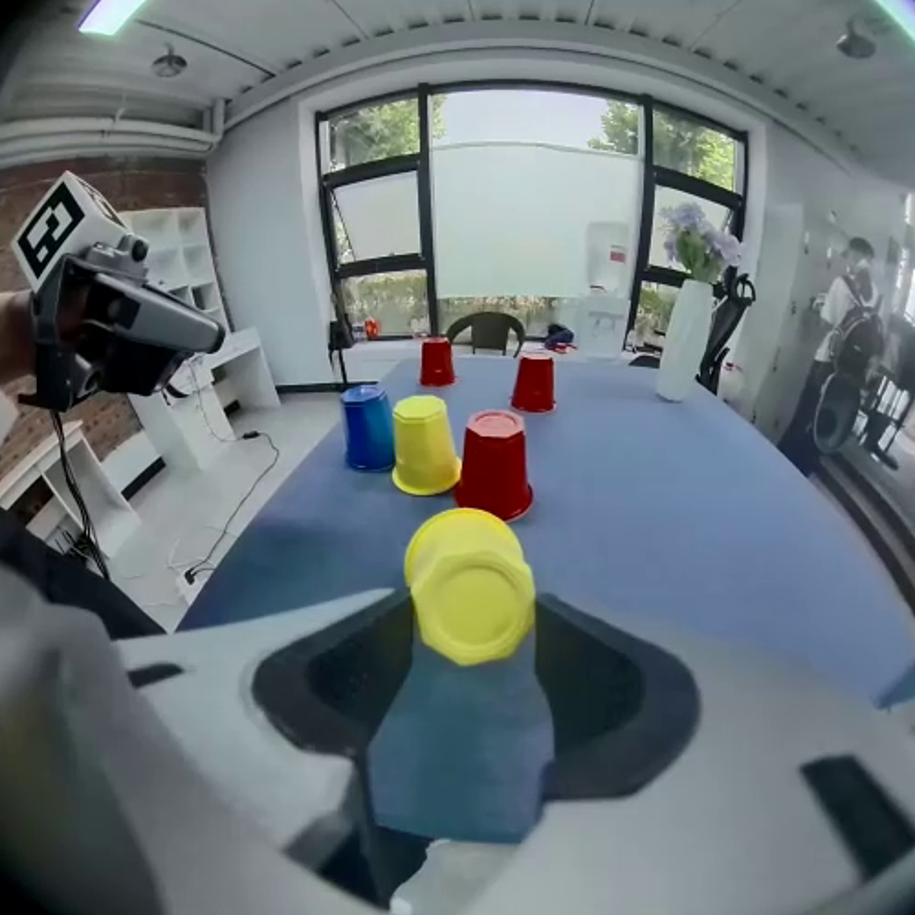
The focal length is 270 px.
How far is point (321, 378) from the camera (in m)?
2.386
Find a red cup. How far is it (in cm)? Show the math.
Pixel: (494, 477)
Endpoints: (464, 458), (526, 469)
Size in the image = √((526 - 464)² + (469 - 458)²) = 63 px
True size ≈ 4.9 cm
Depth = focal length · true size / size in the image = 270 · 4.9 / 63 = 21.0 cm
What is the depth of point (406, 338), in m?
2.397
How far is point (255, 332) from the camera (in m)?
1.847
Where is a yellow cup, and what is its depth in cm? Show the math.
Pixel: (468, 578)
Endpoints: (413, 601), (528, 569)
Size in the image = √((528 - 413)² + (601 - 569)²) = 119 px
True size ≈ 4.2 cm
Depth = focal length · true size / size in the image = 270 · 4.2 / 119 = 9.5 cm
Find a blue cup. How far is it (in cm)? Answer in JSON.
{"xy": [367, 404], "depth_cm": 26.3}
